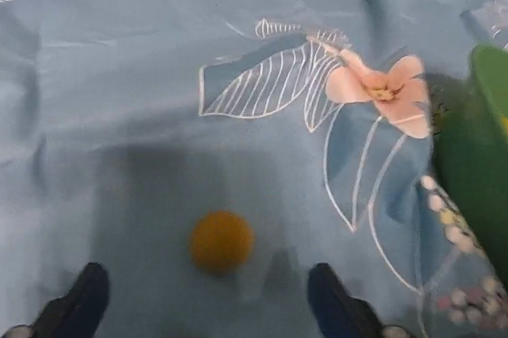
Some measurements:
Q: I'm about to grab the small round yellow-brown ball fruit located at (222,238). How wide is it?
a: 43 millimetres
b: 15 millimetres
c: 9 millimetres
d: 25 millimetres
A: d
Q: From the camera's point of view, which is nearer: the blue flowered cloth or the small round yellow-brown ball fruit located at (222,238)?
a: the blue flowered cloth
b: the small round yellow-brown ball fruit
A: b
